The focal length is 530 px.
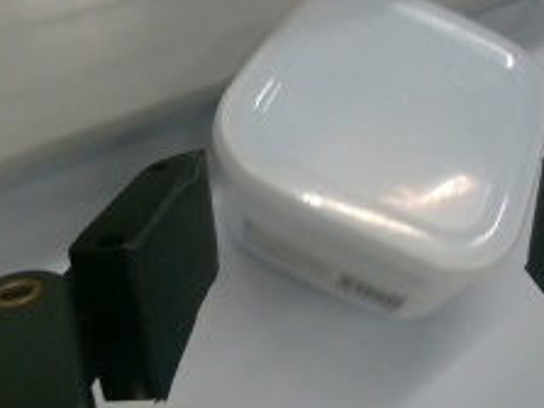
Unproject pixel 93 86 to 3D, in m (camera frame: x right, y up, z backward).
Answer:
(-0.077, 0.051, -0.241)

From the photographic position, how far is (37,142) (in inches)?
8.79

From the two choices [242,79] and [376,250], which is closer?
[376,250]

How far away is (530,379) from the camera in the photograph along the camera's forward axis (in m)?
0.21

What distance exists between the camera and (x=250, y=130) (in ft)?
0.59

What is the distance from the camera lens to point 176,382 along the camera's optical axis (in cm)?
19.4

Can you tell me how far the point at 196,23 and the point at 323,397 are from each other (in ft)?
0.61

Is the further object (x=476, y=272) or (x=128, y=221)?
(x=476, y=272)

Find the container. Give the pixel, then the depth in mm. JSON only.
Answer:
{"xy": [384, 142], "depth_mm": 182}

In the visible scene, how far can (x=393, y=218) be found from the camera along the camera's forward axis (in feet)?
0.54

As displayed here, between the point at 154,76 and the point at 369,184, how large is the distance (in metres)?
0.12

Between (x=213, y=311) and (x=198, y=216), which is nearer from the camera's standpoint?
(x=198, y=216)

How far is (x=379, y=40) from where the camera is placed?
20.9cm

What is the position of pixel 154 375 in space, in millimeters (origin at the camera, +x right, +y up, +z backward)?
(-17, -26, -83)

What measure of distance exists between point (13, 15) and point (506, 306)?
259 millimetres

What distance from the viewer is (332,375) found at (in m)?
0.20

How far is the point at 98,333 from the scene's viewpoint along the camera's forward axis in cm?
8.0
